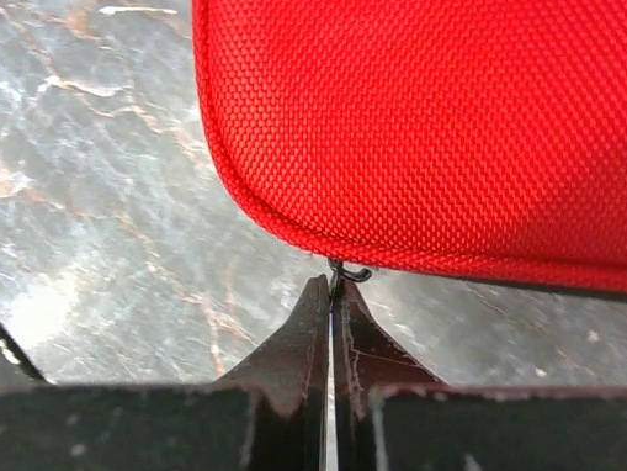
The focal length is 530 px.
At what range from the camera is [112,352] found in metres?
0.256

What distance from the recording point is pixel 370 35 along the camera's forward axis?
0.411ft

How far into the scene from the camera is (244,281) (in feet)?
0.756

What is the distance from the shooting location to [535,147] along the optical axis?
11.8 cm

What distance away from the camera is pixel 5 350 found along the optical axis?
0.273 metres

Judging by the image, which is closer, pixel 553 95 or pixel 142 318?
pixel 553 95

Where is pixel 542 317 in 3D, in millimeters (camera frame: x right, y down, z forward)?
(88, 31, 200)

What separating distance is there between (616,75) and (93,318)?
0.233 metres

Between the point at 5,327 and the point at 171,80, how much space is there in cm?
15.2

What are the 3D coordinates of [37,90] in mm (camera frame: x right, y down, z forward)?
(-122, -64, 239)

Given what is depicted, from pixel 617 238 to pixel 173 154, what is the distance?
0.173m

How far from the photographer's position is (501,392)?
1.34 inches

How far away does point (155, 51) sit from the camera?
0.725 feet

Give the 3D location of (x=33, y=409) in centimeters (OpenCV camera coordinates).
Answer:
(-1.8, 1.1, 3.5)

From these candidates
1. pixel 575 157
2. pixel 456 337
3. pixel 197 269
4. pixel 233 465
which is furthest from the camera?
pixel 197 269

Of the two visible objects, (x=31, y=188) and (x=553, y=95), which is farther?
(x=31, y=188)

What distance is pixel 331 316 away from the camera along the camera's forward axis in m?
0.120

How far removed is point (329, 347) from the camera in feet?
0.314

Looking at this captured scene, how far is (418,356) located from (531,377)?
0.147 feet

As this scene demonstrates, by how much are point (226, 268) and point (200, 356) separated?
0.146 feet

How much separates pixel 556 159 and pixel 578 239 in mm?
19

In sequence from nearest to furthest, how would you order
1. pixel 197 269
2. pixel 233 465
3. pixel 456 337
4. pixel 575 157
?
pixel 233 465 < pixel 575 157 < pixel 456 337 < pixel 197 269

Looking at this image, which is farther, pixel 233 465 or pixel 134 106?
pixel 134 106
